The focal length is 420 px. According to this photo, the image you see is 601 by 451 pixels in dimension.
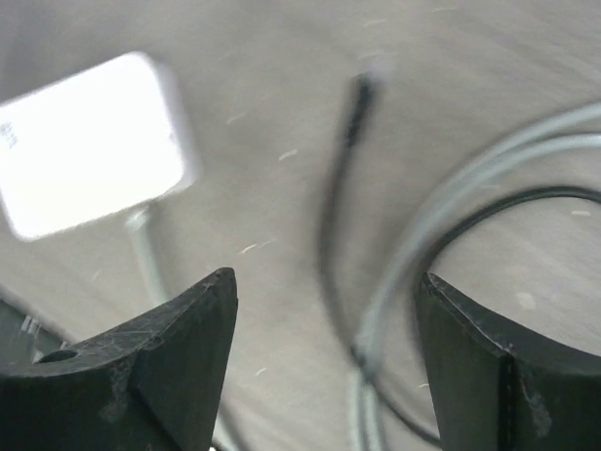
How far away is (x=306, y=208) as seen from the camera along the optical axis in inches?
8.91

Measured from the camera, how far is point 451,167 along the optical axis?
0.205m

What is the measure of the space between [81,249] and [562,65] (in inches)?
11.01

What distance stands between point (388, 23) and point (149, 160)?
0.448 ft

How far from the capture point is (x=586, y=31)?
18.2 centimetres

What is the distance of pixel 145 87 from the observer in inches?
8.46

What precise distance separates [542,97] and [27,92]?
28.2 cm

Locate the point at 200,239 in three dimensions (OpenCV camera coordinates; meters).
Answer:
(-0.056, 0.008, 0.244)

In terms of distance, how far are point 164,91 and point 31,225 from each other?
0.104 metres

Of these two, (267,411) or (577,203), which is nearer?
(577,203)

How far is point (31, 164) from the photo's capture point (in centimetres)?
23.6

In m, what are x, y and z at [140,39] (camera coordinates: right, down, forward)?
(-0.086, -0.101, 0.236)

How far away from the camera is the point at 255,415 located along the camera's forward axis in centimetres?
25.2

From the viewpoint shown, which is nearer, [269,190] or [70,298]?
[269,190]

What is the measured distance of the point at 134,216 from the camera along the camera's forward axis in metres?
0.252

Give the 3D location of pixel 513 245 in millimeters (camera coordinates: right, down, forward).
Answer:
(107, 10, 203)

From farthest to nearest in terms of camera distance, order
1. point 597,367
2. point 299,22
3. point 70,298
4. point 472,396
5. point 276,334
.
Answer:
point 70,298 → point 276,334 → point 299,22 → point 472,396 → point 597,367

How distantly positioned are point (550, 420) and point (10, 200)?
10.73 inches

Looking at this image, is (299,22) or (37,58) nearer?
(299,22)

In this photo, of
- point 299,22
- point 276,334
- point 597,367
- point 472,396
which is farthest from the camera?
point 276,334

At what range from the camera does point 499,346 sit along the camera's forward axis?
3.08 inches

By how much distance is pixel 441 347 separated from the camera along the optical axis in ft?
0.364

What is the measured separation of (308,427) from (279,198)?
13.4 centimetres
